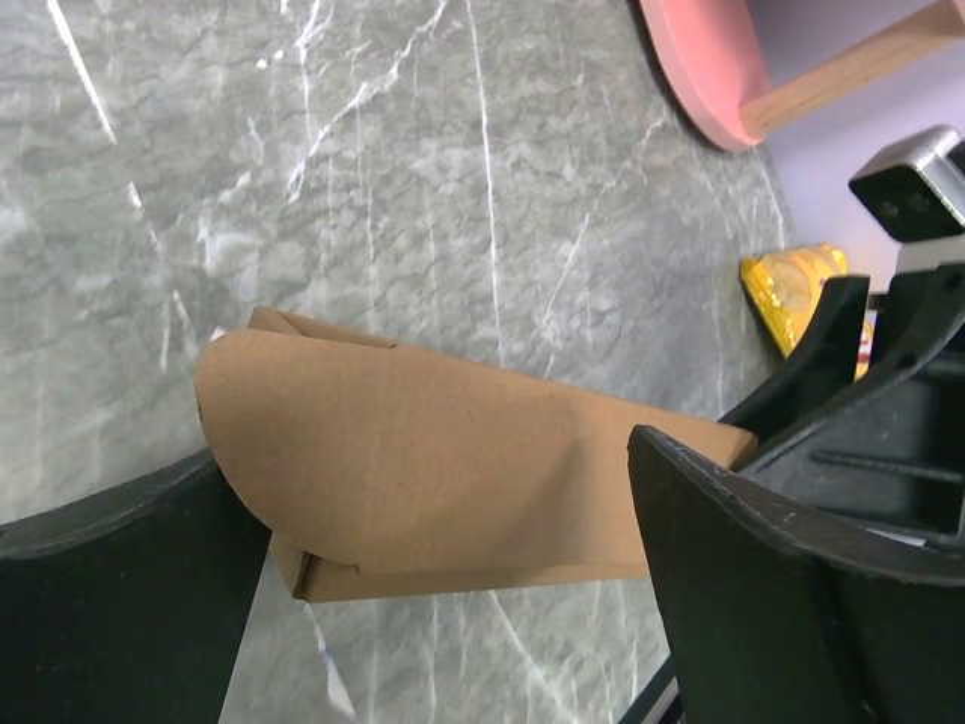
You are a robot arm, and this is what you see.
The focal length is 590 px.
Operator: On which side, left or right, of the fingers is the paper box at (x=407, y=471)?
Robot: The lateral correction needed for the paper box is to the left.
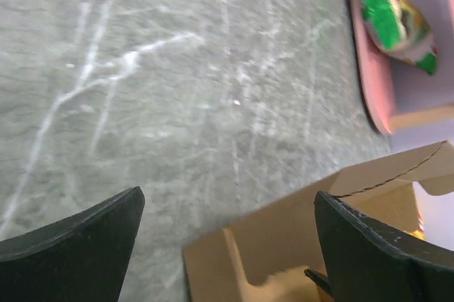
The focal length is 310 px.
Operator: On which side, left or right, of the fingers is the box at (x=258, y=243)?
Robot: The lateral correction needed for the box at (x=258, y=243) is to the right.
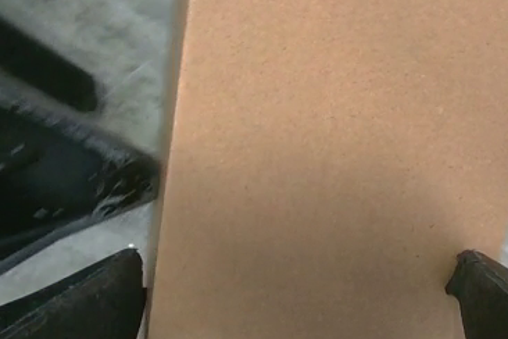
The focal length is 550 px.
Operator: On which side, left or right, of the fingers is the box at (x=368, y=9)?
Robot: The lateral correction needed for the box is to the right.
